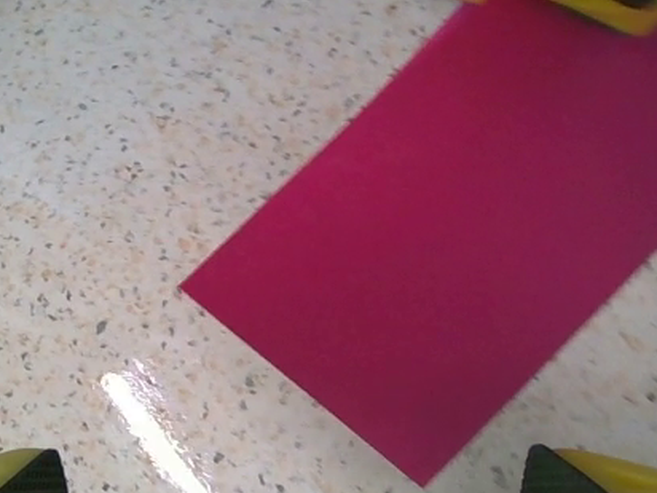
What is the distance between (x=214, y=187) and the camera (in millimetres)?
216

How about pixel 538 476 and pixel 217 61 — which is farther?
pixel 217 61

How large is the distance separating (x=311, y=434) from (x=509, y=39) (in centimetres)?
12.1

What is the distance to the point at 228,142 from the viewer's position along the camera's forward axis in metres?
0.219

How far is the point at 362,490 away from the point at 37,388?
0.388 feet

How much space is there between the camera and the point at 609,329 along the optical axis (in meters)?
0.173

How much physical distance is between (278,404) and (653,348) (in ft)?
0.344

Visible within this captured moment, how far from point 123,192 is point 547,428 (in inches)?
6.28

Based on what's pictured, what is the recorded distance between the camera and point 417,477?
0.171 meters

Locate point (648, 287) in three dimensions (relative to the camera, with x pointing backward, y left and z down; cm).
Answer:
(-17.4, -8.6, 1.1)

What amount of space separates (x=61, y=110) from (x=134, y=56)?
37 mm

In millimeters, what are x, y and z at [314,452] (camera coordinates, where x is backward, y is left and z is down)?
(-183, 4, 60)

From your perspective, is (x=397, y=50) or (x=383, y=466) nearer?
(x=383, y=466)

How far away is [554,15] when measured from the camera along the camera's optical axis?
125 millimetres

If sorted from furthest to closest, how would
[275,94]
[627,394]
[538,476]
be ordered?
[275,94] → [627,394] → [538,476]

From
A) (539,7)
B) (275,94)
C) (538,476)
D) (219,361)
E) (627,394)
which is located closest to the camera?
(538,476)

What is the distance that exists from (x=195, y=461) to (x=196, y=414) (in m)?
0.014

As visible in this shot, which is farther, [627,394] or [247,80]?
[247,80]

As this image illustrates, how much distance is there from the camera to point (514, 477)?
0.554 feet

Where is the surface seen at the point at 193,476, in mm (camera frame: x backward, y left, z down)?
(-189, 42, 71)

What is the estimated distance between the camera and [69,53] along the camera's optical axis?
9.85 inches

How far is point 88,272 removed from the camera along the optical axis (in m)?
0.219

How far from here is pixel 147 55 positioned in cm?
24.0
